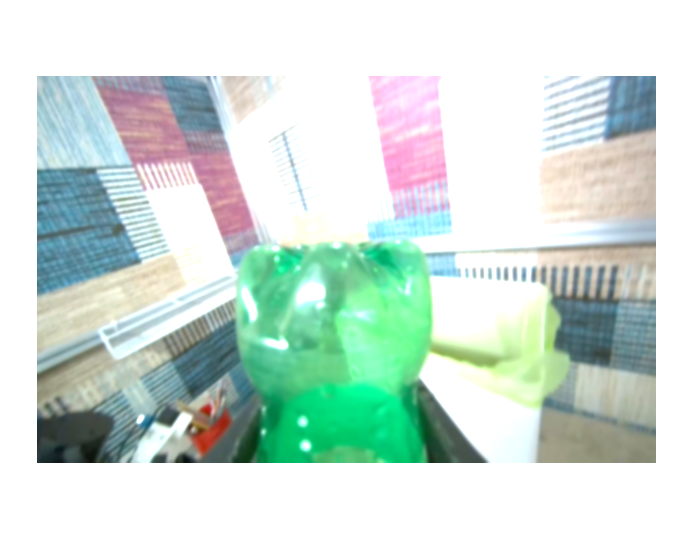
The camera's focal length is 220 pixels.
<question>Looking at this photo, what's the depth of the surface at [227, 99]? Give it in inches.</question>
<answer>about 27.1 in</answer>
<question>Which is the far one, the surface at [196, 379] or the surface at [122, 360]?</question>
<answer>the surface at [196, 379]</answer>
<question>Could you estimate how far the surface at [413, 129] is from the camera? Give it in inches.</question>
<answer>about 17.6 in</answer>
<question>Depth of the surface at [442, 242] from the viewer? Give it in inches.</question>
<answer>about 18.8 in</answer>
